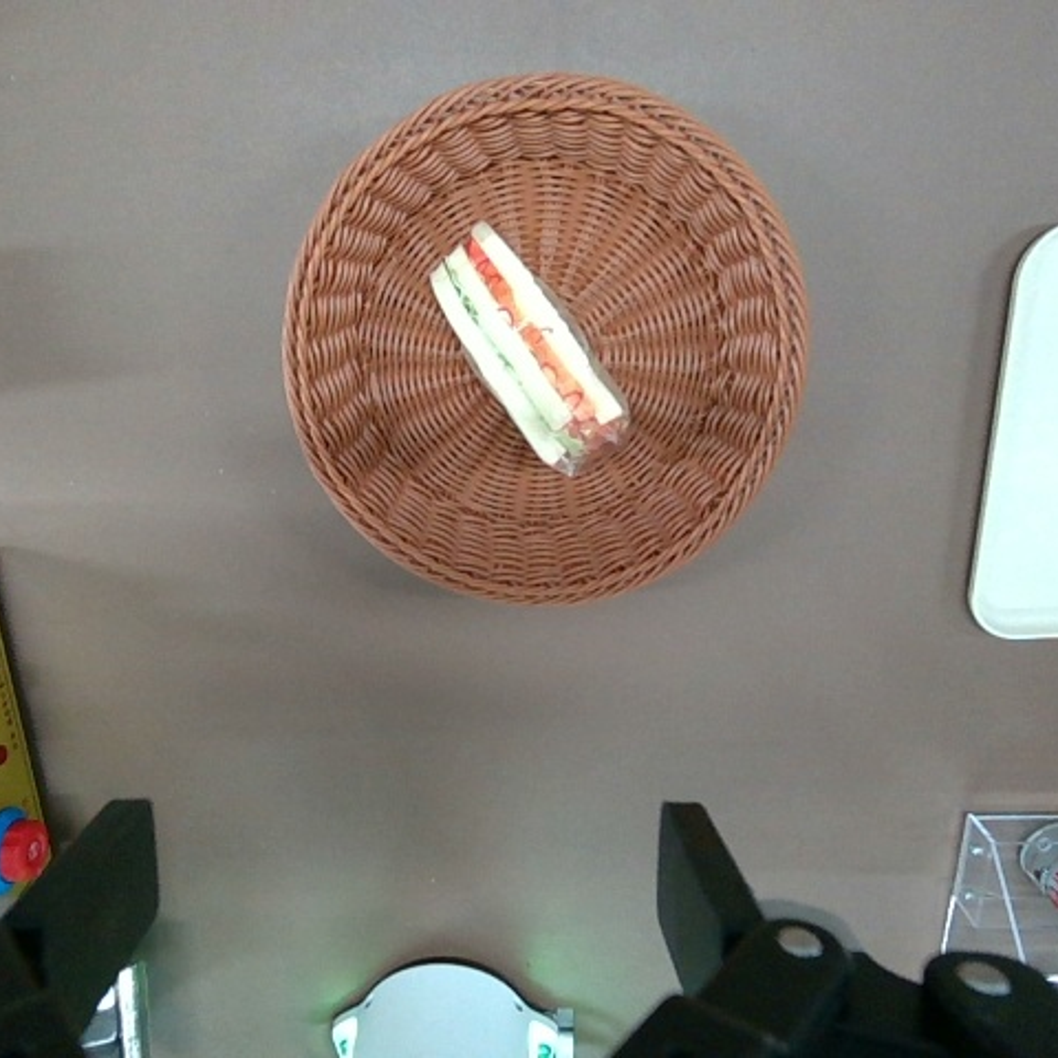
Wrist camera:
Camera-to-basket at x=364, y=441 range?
529 millimeters

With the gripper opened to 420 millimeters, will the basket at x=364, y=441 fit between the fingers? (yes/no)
yes

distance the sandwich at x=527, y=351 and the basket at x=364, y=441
138 millimeters

